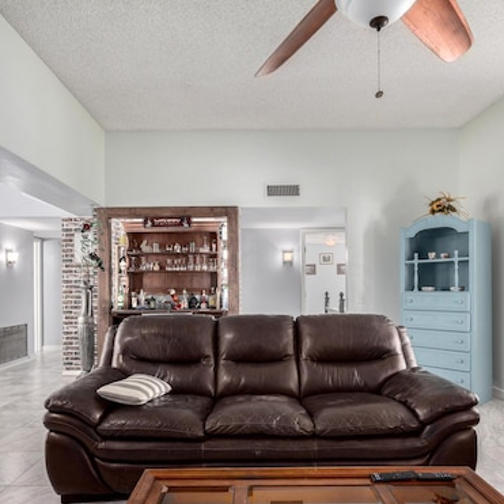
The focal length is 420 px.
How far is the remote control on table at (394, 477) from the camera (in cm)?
172.4
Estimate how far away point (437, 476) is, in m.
1.741
